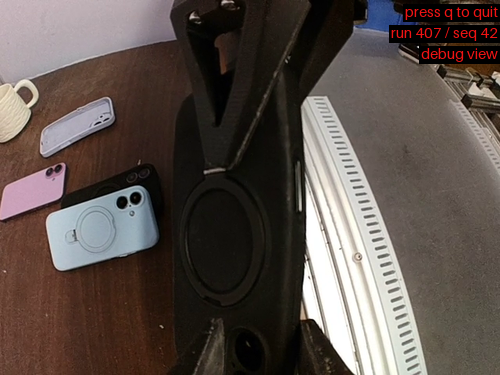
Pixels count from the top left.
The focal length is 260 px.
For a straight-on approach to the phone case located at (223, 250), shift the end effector 15 millimeters left and 22 millimeters up.
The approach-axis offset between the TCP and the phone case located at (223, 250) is 24 millimeters.
